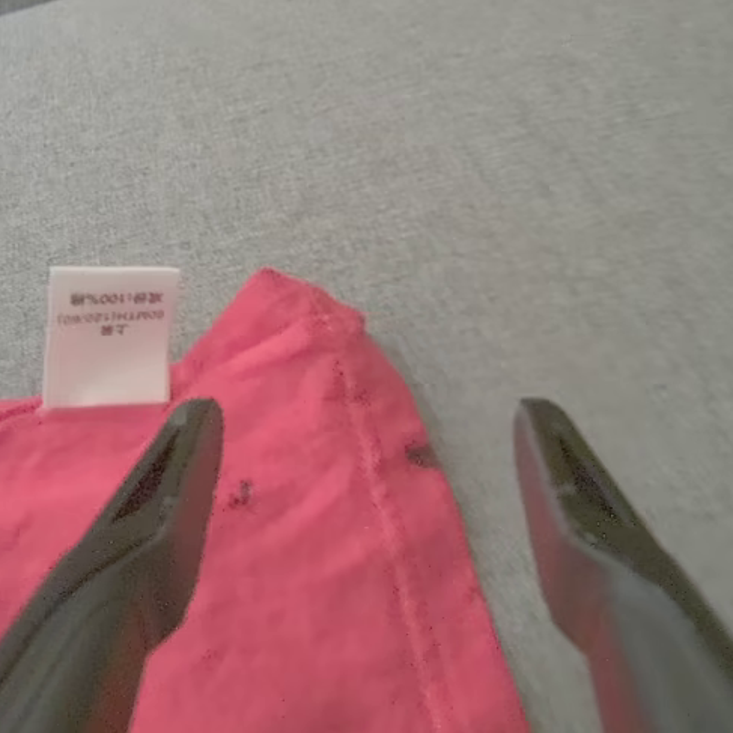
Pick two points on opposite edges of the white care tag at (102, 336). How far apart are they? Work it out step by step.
Real size ≈ 2.9 cm
Edge pixels: (46, 336), (169, 338)
Apparent size = √((169 - 46)² + (338 - 336)²) = 123 px
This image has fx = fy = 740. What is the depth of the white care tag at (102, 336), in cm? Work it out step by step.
Distance from the camera = focal length × real size / apparent size = 740 × 2.9 / 123 = 17.4 cm
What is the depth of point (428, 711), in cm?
13.2
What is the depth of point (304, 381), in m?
0.157
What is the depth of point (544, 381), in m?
0.170
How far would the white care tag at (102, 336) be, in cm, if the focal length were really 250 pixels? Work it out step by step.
Distance from the camera = focal length × real size / apparent size = 250 × 2.9 / 123 = 5.9 cm
